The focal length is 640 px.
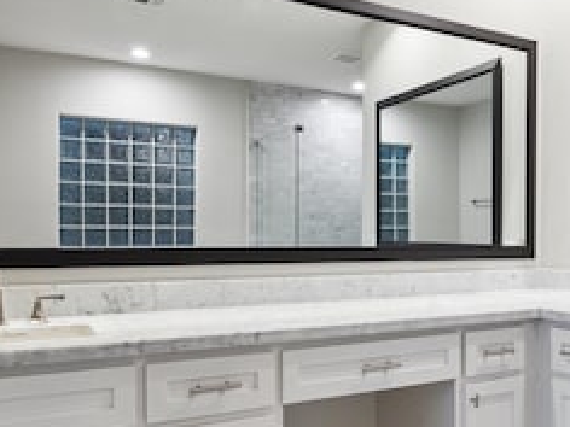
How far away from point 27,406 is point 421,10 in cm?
209

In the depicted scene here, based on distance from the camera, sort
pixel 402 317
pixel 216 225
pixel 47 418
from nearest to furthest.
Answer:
pixel 47 418
pixel 402 317
pixel 216 225

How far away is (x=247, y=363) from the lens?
1.76 meters

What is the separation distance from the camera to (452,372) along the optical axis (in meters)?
2.03

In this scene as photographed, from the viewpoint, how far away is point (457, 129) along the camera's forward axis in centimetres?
276

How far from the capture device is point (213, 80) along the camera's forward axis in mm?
2323

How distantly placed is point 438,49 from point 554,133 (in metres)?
0.69

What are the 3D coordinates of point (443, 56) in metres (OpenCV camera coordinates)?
(0.71, -0.68, 2.74)

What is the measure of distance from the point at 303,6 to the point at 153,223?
0.98 metres

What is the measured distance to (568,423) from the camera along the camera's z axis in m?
2.00

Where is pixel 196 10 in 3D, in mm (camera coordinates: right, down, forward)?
(-274, -691, 2331)

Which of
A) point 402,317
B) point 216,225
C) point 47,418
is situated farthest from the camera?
point 216,225

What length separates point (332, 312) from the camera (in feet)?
6.92

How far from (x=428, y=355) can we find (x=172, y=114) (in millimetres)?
1179

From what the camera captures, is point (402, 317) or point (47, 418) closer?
point (47, 418)

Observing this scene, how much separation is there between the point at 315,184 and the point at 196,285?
58cm

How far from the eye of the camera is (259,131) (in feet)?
7.75

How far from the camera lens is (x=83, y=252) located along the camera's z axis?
2146mm

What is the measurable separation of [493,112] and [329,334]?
5.06 ft

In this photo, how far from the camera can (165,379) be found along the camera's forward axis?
167 cm

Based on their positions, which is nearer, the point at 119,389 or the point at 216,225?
the point at 119,389

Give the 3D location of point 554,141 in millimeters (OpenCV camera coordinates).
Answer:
(1271, -338, 2827)

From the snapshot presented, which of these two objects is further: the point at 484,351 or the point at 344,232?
the point at 344,232
